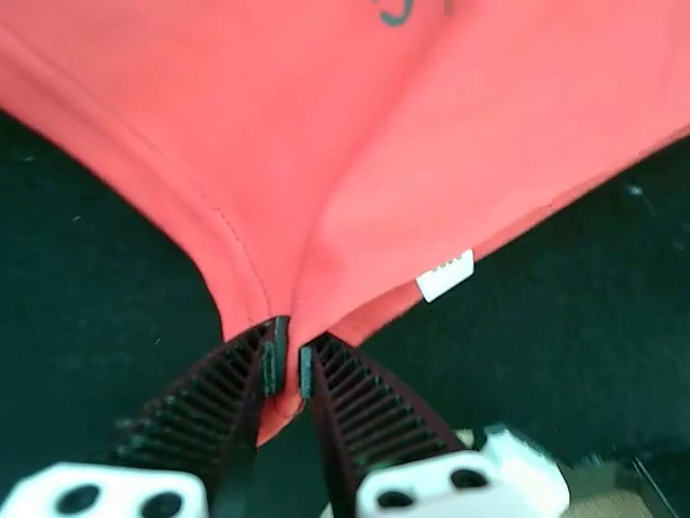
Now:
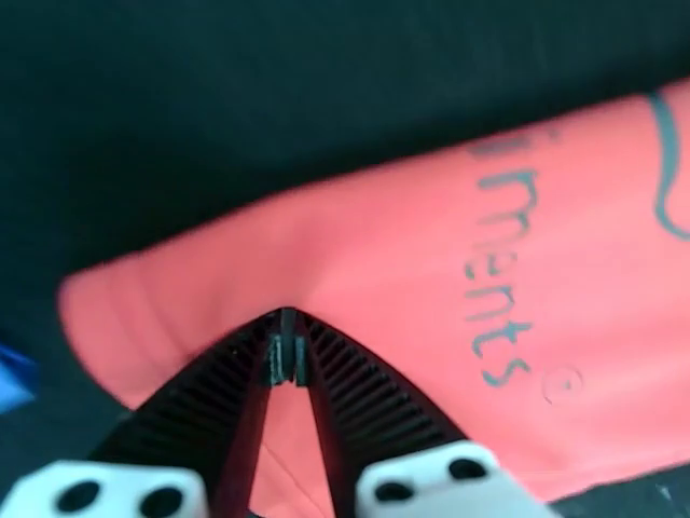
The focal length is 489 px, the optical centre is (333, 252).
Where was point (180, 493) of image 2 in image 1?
on the gripper
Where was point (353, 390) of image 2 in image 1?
on the gripper
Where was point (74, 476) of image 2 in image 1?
on the gripper
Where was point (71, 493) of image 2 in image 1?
on the gripper
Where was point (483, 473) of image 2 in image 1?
on the gripper
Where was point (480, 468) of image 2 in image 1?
on the gripper
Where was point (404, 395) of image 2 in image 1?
on the gripper
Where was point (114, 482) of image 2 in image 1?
on the gripper
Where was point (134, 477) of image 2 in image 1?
on the gripper
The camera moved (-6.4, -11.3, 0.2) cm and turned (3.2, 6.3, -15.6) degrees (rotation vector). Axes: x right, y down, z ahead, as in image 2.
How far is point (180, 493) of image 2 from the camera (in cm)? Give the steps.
Match in image 1: it moves with the camera, so can't triangulate
Depth by eye ≈ 7.1 cm
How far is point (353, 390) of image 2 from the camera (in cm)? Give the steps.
Match in image 1: it moves with the camera, so can't triangulate
Depth by eye ≈ 9.8 cm
